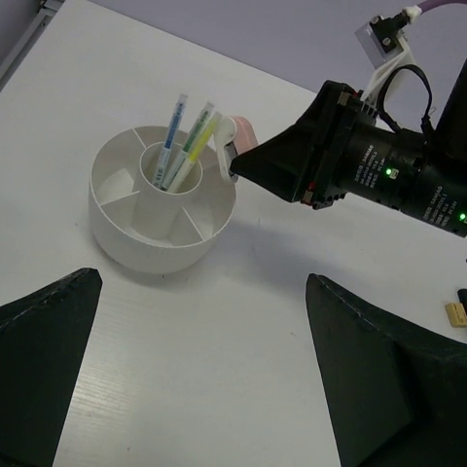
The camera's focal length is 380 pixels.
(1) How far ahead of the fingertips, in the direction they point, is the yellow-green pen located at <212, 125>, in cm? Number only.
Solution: 22.8
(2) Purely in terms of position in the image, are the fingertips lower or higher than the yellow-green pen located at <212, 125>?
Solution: Lower.
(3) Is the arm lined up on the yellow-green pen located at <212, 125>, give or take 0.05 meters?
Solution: No.
